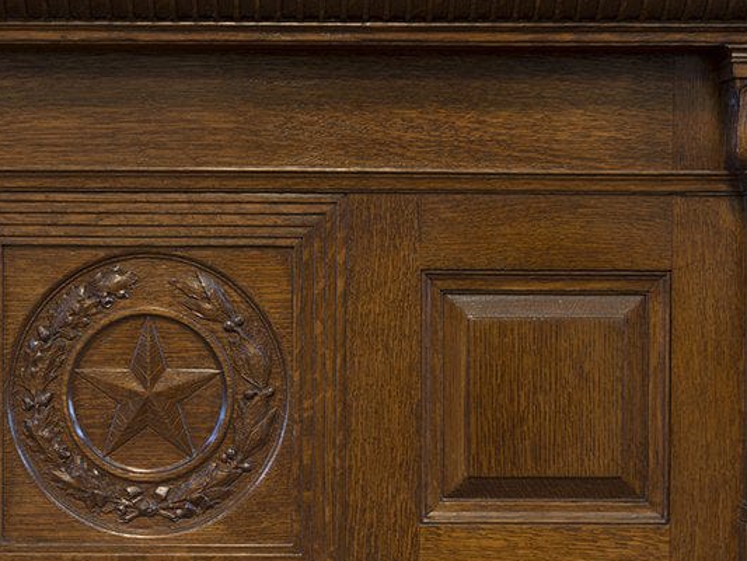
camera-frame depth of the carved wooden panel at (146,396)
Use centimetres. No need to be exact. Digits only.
215

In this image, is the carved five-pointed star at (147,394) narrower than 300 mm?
Yes.

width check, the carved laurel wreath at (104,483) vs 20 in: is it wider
No.

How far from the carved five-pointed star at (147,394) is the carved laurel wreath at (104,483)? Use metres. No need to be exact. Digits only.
0.11

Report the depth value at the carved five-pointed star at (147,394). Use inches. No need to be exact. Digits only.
85

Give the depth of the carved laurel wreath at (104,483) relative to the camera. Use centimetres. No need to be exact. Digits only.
216

